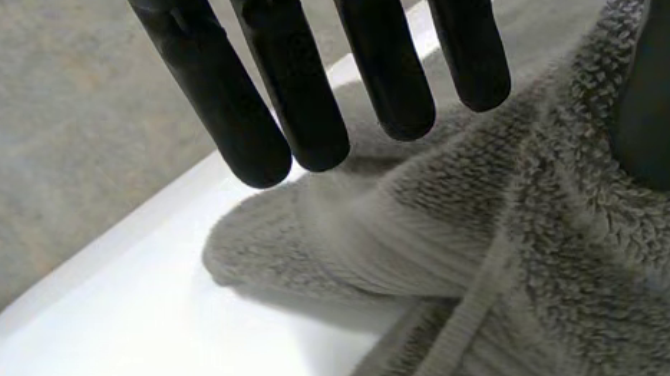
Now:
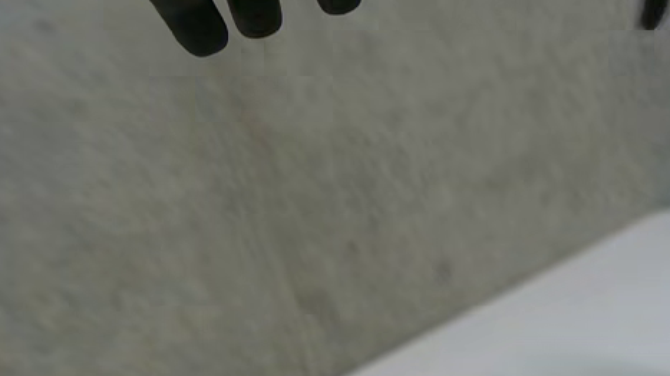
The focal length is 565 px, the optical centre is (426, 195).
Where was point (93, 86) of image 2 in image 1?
out of view
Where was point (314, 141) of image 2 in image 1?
out of view
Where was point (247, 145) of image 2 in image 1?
out of view
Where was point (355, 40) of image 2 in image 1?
out of view
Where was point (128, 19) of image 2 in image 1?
out of view
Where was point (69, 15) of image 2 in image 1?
out of view
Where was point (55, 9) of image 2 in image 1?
out of view
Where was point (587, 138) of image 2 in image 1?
out of view
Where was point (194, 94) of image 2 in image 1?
out of view
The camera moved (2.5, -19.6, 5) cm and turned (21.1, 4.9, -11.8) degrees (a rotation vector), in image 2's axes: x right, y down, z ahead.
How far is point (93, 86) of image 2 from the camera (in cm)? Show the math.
In image 1: out of view, so can't triangulate
Depth ≈ 58.6 cm
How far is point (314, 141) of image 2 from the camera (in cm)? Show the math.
In image 1: out of view, so can't triangulate
Depth ≈ 69.7 cm
